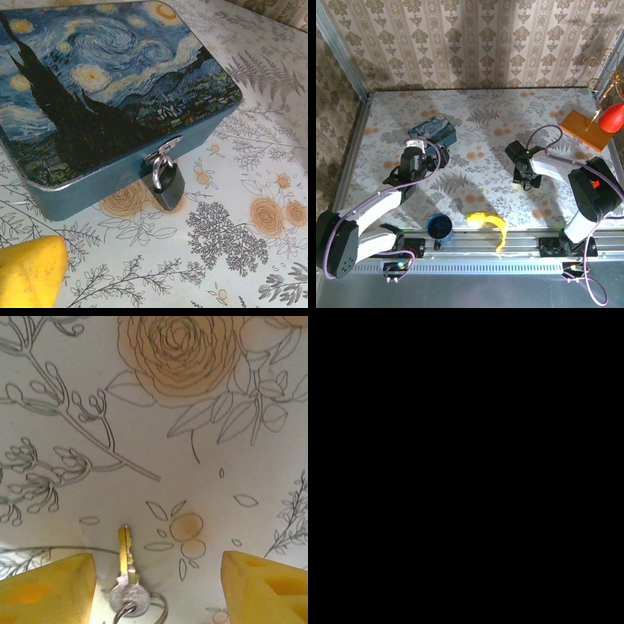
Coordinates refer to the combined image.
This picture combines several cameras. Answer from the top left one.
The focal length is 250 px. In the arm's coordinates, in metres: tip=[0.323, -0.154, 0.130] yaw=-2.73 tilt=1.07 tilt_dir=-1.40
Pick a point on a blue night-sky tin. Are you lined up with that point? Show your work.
Blue night-sky tin: pixel (100, 90)
Where the gripper would land if lowered vertically: (129, 278)
Gap right in the picture ≈ -0.046 m
Gap up in the picture ≈ 0.101 m
Picture right, in the arm's axes = (cos(yaw), sin(yaw)) = (cos(-2.73), sin(-2.73)) = (-0.916, -0.400)
Picture up, in the arm's axes = (-sin(yaw), cos(yaw)) = (0.400, -0.916)
Move = gap right · picture right + gap up · picture up = -0.046 · (-0.916, -0.400) + 0.101 · (0.400, -0.916) = (0.083, -0.074) m
Target = tip + move = (0.323, -0.154) + (0.083, -0.074) = (0.406, -0.228) m
Length of the move = √(0.083² + (-0.074)²) = 0.111 m
Lined up (within 0.02 m)? 0.111 ≥ 0.02, so no
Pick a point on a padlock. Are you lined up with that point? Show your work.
Padlock: pixel (166, 183)
Where the gripper would land if lowered vertically: (129, 278)
Gap right in the picture ≈ 0.017 m
Gap up in the picture ≈ 0.067 m
Picture right, in the arm's axes = (cos(yaw), sin(yaw)) = (cos(-2.73), sin(-2.73)) = (-0.916, -0.400)
Picture up, in the arm's axes = (-sin(yaw), cos(yaw)) = (0.400, -0.916)
Move = gap right · picture right + gap up · picture up = 0.017 · (-0.916, -0.400) + 0.067 · (0.400, -0.916) = (0.011, -0.068) m
Target = tip + move = (0.323, -0.154) + (0.011, -0.068) = (0.334, -0.222) m
Length of the move = √(0.011² + (-0.068)²) = 0.069 m
Lined up (within 0.02 m)? 0.069 ≥ 0.02, so no
